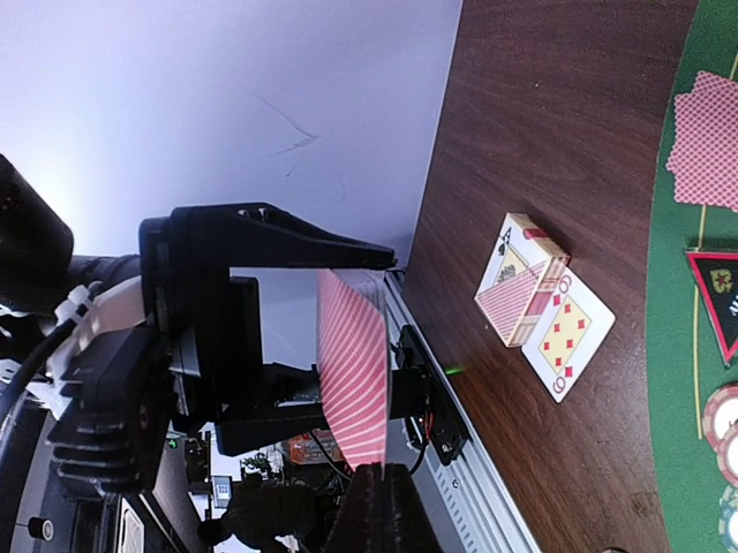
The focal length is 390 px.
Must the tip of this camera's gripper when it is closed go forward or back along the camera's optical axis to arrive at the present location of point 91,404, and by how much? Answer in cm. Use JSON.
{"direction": "back", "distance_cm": 2.2}

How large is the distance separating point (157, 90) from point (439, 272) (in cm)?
42.4

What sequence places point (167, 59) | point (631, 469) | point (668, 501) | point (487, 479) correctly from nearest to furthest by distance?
point (668, 501) < point (631, 469) < point (487, 479) < point (167, 59)

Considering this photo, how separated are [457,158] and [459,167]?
0.040 feet

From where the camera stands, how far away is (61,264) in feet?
0.490

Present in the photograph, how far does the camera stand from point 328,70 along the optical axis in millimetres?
443

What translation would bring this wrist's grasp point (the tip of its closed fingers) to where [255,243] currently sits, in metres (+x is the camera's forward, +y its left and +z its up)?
(0.049, 0.046, 0.066)

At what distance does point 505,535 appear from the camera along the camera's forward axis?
1.017 feet

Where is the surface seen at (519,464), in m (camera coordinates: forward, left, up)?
(0.308, -0.131, -0.173)

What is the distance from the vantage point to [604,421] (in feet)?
0.734

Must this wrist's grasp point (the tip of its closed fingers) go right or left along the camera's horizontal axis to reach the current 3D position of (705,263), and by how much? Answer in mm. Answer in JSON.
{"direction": "right", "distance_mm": 166}

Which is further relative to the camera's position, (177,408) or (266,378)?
(266,378)

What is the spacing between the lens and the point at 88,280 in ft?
0.525

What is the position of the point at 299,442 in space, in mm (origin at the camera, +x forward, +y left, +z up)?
(797, 166, -372)

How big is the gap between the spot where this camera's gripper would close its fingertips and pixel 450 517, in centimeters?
41.1

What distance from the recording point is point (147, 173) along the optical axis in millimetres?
461

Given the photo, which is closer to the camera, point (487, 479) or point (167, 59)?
point (487, 479)

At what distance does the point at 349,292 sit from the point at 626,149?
0.207 meters

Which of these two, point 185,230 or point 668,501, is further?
point 668,501

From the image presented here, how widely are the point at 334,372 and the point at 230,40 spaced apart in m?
0.437

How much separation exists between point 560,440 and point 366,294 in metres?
0.241

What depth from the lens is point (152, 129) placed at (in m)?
0.430

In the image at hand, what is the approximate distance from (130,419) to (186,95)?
0.463 metres

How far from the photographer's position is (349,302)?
12.8 centimetres

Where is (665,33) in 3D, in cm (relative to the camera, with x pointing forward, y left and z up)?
(16.0, -17.7, 14.6)

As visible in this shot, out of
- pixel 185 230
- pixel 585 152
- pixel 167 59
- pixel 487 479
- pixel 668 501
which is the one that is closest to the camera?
pixel 185 230

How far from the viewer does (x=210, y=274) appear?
151 mm
